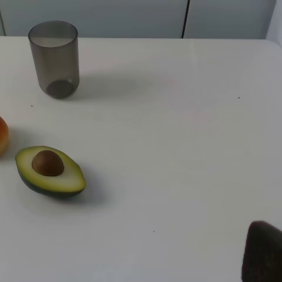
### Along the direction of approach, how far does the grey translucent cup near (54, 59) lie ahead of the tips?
Roughly 40.9 centimeters.

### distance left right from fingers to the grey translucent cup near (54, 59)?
5.7 centimeters to the left, roughly.

